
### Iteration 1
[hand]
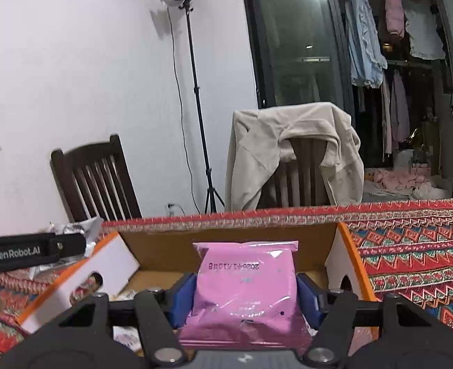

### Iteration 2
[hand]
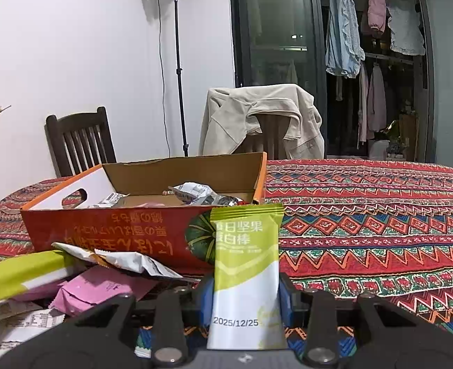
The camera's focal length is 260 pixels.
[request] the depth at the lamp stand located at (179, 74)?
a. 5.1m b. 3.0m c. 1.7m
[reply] c
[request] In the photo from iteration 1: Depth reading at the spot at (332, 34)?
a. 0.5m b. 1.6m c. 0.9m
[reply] b
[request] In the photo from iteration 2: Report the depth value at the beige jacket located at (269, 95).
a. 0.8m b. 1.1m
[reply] b
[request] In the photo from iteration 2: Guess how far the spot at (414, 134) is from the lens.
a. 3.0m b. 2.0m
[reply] a
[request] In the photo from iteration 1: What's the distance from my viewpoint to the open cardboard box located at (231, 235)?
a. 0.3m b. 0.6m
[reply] a
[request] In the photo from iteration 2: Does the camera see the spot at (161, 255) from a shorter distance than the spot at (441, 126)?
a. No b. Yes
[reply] b
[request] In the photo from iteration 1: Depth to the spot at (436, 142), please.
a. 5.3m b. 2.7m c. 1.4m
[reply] b
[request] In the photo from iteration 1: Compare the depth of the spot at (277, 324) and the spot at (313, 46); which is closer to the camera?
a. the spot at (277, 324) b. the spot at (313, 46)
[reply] a
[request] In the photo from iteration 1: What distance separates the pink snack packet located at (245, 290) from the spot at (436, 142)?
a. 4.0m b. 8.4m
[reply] a
